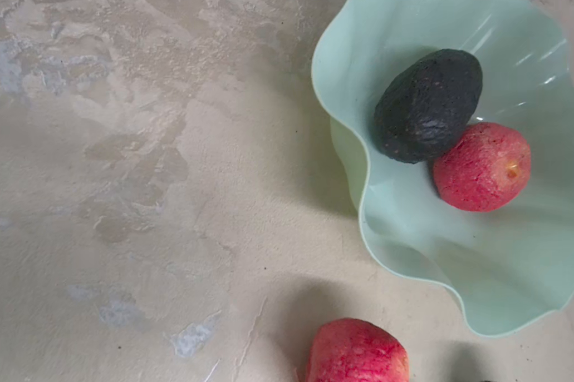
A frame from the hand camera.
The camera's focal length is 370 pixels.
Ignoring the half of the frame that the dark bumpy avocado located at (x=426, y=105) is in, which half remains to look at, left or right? Left
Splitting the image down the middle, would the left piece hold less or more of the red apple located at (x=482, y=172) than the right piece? Less
